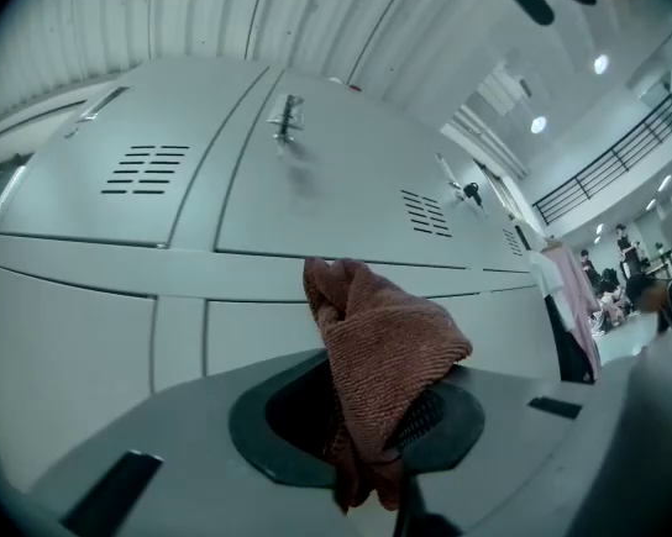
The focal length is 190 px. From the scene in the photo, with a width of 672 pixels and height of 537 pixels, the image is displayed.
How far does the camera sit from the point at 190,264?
99mm

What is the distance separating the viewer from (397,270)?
6.01 inches

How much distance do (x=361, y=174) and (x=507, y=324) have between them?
0.884 ft

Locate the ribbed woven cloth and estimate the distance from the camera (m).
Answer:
(382, 354), 0.068 m

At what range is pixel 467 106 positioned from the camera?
2.52m

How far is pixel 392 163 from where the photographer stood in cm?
22.5

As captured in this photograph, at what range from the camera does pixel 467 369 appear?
63 mm

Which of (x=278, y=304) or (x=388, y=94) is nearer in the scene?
(x=278, y=304)

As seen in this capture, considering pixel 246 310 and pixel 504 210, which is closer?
pixel 246 310

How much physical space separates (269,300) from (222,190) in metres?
0.09

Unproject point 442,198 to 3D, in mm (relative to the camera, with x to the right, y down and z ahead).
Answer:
(159, -105, 242)

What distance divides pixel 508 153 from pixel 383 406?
6.13 meters

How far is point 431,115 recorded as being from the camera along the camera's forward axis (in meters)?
1.03

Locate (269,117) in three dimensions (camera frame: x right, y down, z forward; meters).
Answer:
(-0.080, -0.175, 0.176)

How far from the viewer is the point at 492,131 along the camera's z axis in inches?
112.01

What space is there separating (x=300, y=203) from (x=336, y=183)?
4.7cm

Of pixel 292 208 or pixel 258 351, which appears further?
pixel 292 208

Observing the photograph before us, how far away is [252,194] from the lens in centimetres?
13.2
